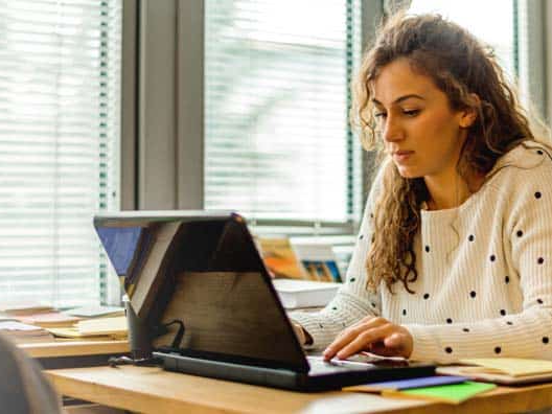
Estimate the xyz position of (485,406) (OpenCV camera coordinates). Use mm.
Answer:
(247, 234, 1101)

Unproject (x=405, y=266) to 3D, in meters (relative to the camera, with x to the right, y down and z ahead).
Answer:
(0.26, 0.12, 1.88)

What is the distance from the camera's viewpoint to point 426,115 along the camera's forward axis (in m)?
1.81

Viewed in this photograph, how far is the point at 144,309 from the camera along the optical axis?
4.77 feet

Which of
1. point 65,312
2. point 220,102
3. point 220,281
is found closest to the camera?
point 220,281

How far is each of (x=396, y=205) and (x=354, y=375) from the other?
764 mm

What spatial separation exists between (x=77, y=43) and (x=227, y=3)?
1.57 ft

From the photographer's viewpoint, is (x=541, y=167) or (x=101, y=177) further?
(x=101, y=177)

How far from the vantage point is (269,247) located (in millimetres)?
2619

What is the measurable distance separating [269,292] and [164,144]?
139cm

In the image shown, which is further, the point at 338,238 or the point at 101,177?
the point at 338,238

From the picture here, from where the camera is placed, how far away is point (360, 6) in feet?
9.82

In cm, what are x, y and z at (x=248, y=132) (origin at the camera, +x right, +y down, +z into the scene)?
(-8, -22, 272)

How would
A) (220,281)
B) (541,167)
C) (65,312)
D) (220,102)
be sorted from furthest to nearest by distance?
1. (220,102)
2. (65,312)
3. (541,167)
4. (220,281)

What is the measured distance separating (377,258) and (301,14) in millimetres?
1193

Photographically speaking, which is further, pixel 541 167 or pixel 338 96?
pixel 338 96

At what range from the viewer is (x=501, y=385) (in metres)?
1.18

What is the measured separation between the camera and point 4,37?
2.30m

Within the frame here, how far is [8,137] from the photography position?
2297mm

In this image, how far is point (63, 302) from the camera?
2.37 metres

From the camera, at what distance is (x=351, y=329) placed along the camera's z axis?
135 cm

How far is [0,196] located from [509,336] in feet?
4.38

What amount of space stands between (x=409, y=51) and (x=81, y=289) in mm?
1075
